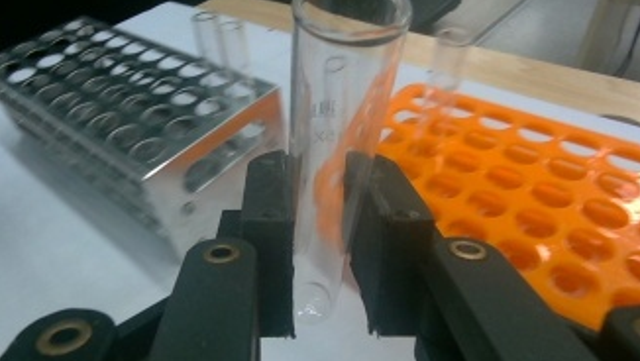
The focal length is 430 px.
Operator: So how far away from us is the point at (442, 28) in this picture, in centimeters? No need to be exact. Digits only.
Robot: 200
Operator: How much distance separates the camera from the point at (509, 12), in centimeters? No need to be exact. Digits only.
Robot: 211
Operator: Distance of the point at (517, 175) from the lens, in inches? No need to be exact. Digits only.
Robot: 9
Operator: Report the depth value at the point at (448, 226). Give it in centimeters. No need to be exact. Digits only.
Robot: 20
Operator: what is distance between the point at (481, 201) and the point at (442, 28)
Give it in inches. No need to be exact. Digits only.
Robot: 78
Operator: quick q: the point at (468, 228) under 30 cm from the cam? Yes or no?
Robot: yes
